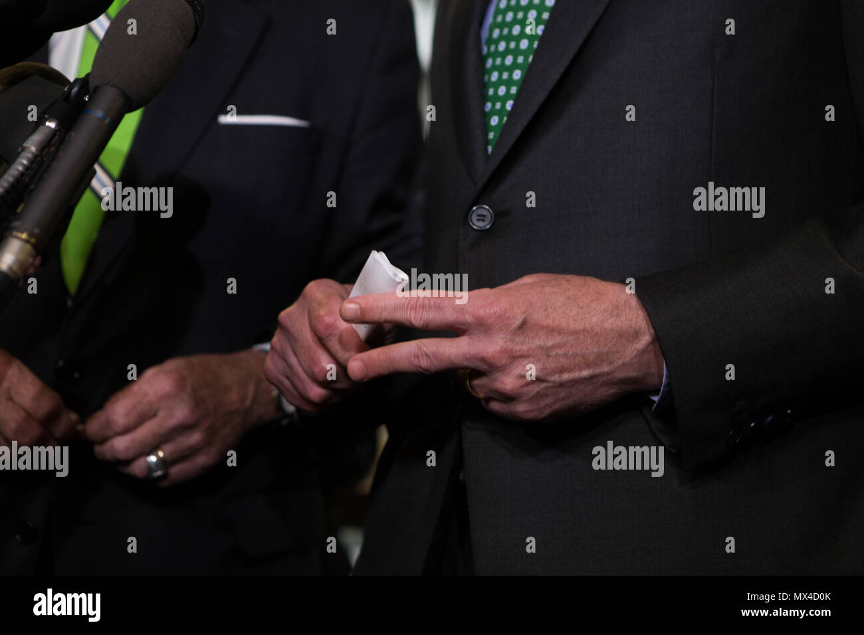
Q: width of the folded white paper, in inches? Answer in a sentence.
A: The folded white paper is approximately 1.0 in in width.
Q: Tell which is farther away: the white pocket square or the folded white paper. Answer in a sentence.
A: Between the white pocket square and the folded white paper, the greater distance from the camera belongs to the white pocket square.
